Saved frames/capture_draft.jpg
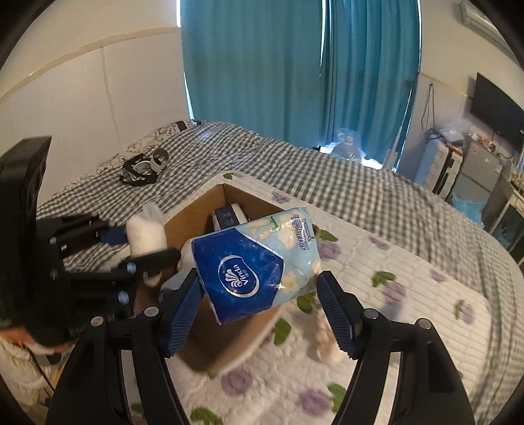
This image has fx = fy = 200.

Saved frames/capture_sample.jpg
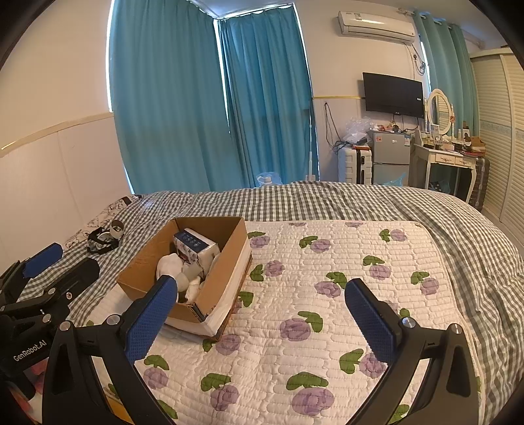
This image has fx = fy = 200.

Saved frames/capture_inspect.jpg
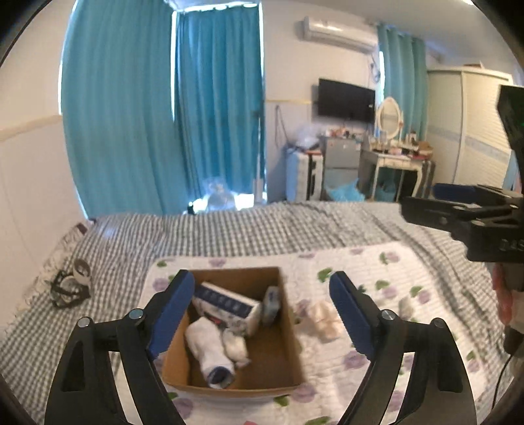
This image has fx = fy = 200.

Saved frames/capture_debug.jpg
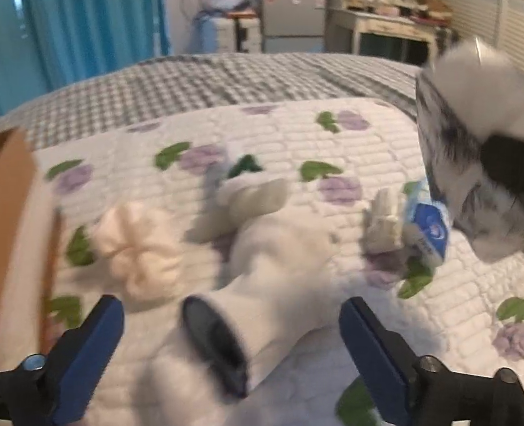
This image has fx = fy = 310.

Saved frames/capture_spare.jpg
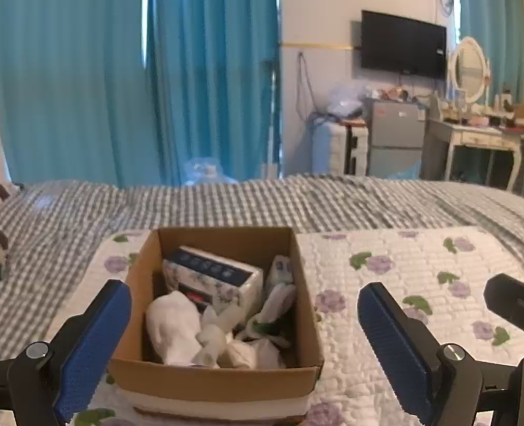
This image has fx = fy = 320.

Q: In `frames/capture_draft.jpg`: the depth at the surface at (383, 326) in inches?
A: The surface at (383, 326) sits about 2.5 in away.
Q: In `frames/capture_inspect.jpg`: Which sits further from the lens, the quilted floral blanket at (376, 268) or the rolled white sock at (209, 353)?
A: Probably the quilted floral blanket.
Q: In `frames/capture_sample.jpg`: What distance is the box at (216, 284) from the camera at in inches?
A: That's 10.8 in.
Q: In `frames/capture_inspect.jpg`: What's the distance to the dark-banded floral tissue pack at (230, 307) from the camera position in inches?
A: The camera is 12.2 in from the dark-banded floral tissue pack at (230, 307).
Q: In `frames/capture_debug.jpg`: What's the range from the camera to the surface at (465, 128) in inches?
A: That's 3.9 in.
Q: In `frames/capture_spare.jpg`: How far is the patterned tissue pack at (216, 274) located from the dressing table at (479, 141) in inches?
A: I get 87.8 in.
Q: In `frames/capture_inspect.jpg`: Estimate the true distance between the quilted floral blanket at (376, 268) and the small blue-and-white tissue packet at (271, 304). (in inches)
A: approx 12.3 in
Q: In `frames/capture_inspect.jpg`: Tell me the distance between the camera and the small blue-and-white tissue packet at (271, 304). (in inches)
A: Looks like 12.8 in.
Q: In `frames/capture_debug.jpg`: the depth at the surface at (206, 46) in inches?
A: 65.7 in from the camera.
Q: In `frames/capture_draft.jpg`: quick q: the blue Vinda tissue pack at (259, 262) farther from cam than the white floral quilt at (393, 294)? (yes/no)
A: no
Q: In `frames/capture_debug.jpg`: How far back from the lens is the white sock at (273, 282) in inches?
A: I'd say 6.5 in.
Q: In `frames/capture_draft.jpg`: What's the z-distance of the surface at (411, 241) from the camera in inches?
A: Somewhere near 12.6 in.
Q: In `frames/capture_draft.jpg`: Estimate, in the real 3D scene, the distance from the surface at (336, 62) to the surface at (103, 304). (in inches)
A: Roughly 88.4 in in a straight line.
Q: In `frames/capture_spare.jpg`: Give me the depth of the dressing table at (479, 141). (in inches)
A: Roughly 72.0 in from the viewpoint.
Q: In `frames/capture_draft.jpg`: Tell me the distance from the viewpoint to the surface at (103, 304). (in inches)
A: The camera is 3.3 in from the surface at (103, 304).
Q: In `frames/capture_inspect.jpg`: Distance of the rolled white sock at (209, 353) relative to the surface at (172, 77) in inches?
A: I get 89.8 in.
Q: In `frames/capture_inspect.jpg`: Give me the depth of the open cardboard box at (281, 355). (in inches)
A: Maybe 11.9 in.
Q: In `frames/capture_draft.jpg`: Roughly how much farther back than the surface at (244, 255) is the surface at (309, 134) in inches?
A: 66.8 in.
